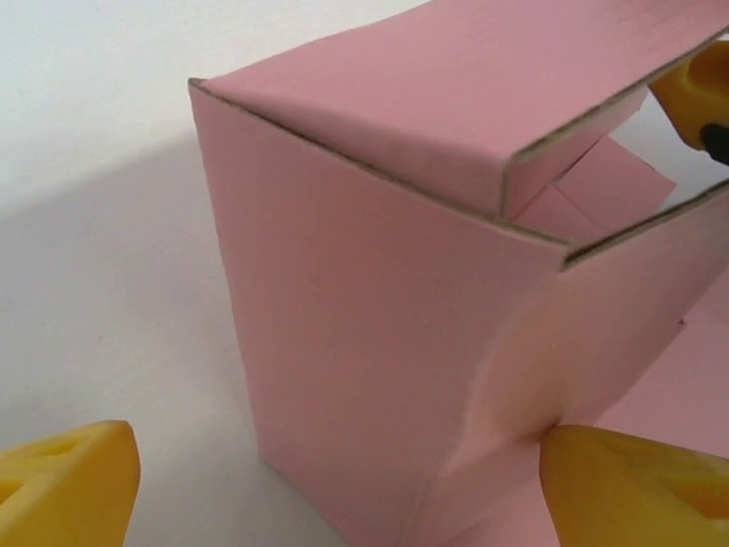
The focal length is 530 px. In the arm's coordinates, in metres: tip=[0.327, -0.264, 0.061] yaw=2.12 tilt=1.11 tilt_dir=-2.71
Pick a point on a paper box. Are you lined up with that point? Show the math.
Paper box: at (370, 331)
Where the gripper would land, going straight down: (348, 445)
Offset right in the picture ≈ -0.004 m
Offset up in the picture ≈ 0.006 m
Picture right, in the arm's axes = (cos(yaw), sin(yaw)) = (cos(2.12), sin(2.12)) = (-0.522, 0.853)
Picture up, in the arm's axes = (-sin(yaw), cos(yaw)) = (-0.853, -0.522)
Move = offset right × picture right + offset up × picture up = -0.004 × (-0.522, 0.853) + 0.006 × (-0.853, -0.522) = (-0.003, -0.007) m
Goal = tip + move = (0.327, -0.264) + (-0.003, -0.007) = (0.324, -0.271) m
Distance to move = √((-0.003)² + (-0.007)²) = 0.008 m
Lined up (within 0.02 m)? 0.008 < 0.02, so yes
